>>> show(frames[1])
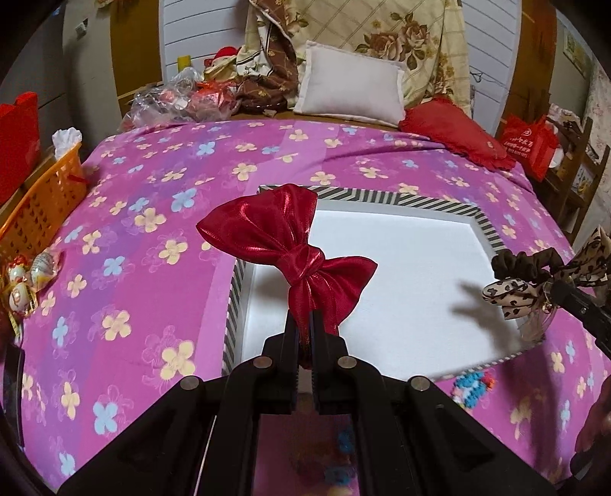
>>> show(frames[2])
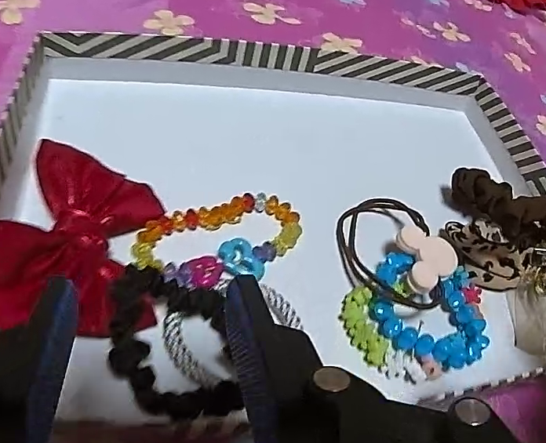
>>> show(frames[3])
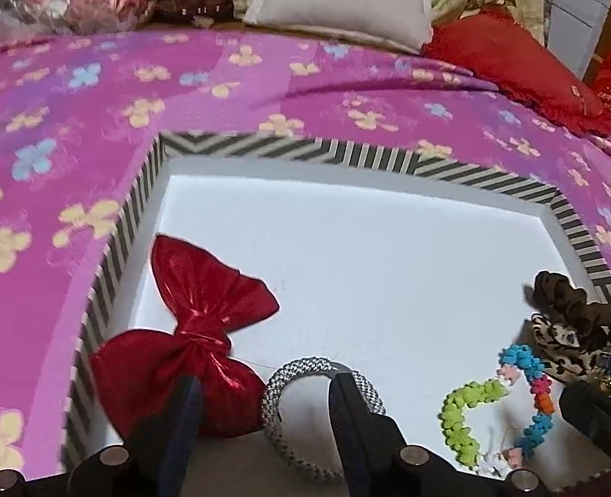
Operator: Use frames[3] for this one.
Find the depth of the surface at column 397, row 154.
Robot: 261mm
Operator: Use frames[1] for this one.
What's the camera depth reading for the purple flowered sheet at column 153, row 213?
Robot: 274mm
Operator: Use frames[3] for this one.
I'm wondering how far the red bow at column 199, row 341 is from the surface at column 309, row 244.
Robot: 100mm
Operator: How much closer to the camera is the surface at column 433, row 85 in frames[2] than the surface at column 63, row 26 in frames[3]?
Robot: 218mm
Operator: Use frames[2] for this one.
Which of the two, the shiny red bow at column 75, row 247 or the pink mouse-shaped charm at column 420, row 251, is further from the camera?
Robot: The pink mouse-shaped charm
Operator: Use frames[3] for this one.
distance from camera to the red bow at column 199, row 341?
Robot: 153mm
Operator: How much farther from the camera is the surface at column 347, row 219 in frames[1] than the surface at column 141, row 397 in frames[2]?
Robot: 120mm
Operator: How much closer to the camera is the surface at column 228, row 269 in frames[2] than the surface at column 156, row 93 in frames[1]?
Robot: 345mm
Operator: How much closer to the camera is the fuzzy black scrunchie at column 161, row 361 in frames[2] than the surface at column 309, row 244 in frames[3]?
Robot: 42mm
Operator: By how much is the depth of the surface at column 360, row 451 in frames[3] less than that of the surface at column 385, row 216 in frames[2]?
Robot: 195mm
